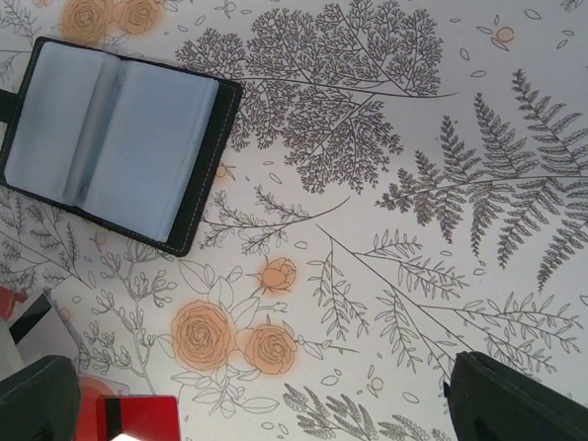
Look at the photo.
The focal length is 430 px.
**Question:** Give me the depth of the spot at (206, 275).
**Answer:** Estimated at 0.237 m.

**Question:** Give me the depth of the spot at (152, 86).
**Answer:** Estimated at 0.245 m.

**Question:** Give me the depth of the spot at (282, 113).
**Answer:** Estimated at 0.235 m.

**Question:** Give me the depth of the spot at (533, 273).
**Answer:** Estimated at 0.201 m.

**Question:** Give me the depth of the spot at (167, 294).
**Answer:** Estimated at 0.242 m.

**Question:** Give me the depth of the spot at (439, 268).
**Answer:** Estimated at 0.210 m.

